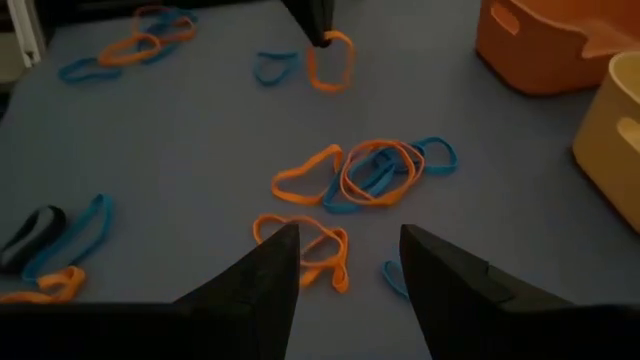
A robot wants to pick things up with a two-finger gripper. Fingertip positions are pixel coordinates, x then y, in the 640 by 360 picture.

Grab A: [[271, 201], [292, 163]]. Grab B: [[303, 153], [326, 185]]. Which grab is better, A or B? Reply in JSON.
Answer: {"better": "B", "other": "slips"}

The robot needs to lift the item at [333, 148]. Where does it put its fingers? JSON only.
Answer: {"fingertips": [[301, 160], [314, 183]]}

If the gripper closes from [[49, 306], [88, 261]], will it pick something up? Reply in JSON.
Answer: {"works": true}

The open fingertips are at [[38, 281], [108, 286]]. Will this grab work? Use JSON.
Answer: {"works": false, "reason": "slips"}

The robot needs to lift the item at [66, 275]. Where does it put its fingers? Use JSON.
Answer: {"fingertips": [[44, 312], [88, 255]]}

